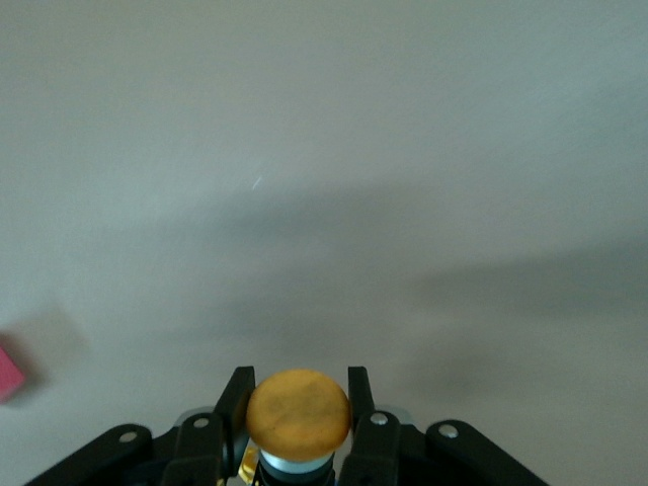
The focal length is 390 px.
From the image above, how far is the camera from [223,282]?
29.4cm

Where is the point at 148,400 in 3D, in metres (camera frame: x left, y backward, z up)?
(0.156, -0.341, -0.137)

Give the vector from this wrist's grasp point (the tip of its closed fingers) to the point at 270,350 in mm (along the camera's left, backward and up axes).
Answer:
(31, -132, -20)

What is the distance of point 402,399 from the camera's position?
27.7 centimetres

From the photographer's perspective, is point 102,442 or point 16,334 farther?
point 16,334

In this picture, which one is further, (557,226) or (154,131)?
(154,131)

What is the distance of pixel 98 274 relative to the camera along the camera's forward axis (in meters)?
0.33

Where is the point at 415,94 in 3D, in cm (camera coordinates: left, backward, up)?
(-5.3, -23.3, 8.9)

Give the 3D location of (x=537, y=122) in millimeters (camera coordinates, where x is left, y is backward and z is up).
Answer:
(-119, -219, 69)

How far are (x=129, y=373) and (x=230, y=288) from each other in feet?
0.45

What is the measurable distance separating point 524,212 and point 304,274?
0.15 meters

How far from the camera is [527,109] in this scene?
219 mm

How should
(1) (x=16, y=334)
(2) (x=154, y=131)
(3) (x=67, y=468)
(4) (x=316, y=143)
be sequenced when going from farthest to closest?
1. (1) (x=16, y=334)
2. (2) (x=154, y=131)
3. (4) (x=316, y=143)
4. (3) (x=67, y=468)

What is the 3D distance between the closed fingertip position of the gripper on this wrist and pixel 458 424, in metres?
0.07

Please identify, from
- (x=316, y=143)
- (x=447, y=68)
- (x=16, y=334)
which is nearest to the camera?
(x=447, y=68)

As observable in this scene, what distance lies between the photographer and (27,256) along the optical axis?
34.4 centimetres

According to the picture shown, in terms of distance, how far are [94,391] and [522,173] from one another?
1.295ft

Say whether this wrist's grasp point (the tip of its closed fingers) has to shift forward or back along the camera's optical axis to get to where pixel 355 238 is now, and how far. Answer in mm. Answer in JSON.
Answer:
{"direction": "forward", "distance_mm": 97}

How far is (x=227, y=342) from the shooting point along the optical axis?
30.5 centimetres

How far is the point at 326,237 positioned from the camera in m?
0.27

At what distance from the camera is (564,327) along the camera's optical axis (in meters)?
0.24

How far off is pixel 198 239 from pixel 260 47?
0.460 ft

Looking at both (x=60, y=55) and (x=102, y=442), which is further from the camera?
(x=60, y=55)

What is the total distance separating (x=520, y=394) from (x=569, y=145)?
0.519 ft

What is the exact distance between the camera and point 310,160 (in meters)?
0.26

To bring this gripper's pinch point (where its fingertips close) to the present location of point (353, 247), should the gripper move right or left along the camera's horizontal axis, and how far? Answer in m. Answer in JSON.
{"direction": "right", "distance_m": 0.029}

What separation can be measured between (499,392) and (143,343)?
0.915 feet
